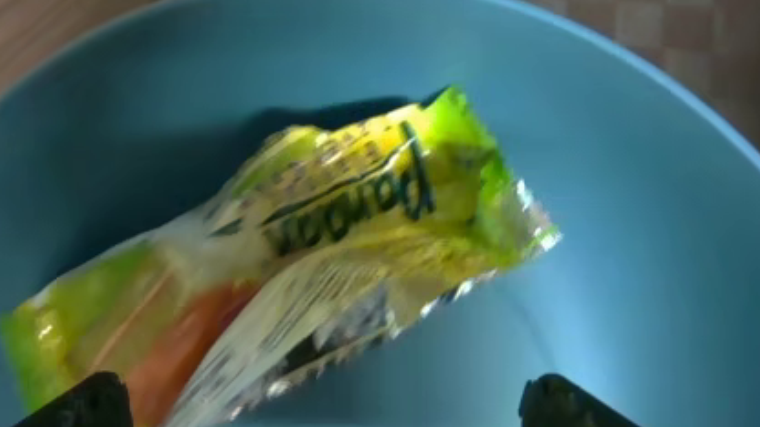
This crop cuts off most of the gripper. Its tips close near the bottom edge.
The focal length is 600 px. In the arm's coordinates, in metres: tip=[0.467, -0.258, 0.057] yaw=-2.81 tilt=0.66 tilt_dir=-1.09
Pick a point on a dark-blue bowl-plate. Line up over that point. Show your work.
Dark-blue bowl-plate: at (695, 307)
Spot straight below the gripper: (344, 375)
Offset right in the picture ≈ 0.077 m
Offset up in the picture ≈ 0.017 m
Picture right, in the arm's axes = (cos(yaw), sin(yaw)) = (cos(-2.81), sin(-2.81)) = (-0.946, -0.326)
Picture up, in the arm's axes = (-sin(yaw), cos(yaw)) = (0.326, -0.946)
Move = offset right × picture right + offset up × picture up = 0.077 × (-0.946, -0.326) + 0.017 × (0.326, -0.946) = (-0.067, -0.041) m
New position = tip + move = (0.467, -0.258) + (-0.067, -0.041) = (0.400, -0.299) m
Length of the move = √((-0.067)² + (-0.041)²) = 0.079 m
Lined up before the move (within 0.02 m)? 0.079 ≥ 0.02, so no
